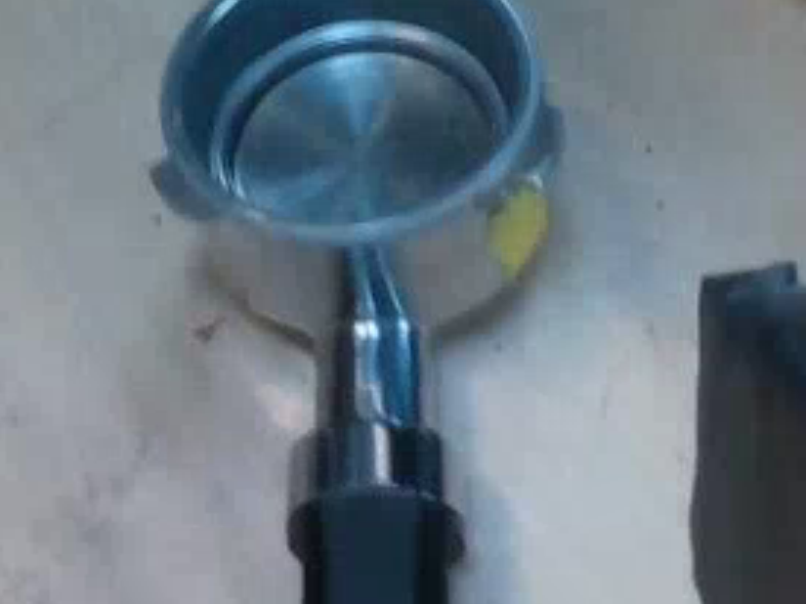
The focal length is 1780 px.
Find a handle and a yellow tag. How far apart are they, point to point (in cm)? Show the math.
Handle: pixel (373, 552), depth: about 24.8 cm
Yellow tag: pixel (517, 230), depth: about 27.1 cm
Difference across the image: about 4.8 cm
Depth difference = 27.1 - 24.8 = 2.3 cm
Straight-line distance = sqrt(difference across the image^2 + depth difference^2) = sqrt(4.8^2 + 2.3^2) = 5.3 cm
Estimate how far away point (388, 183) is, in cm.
28.3
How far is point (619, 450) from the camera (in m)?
0.278
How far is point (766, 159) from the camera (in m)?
0.304
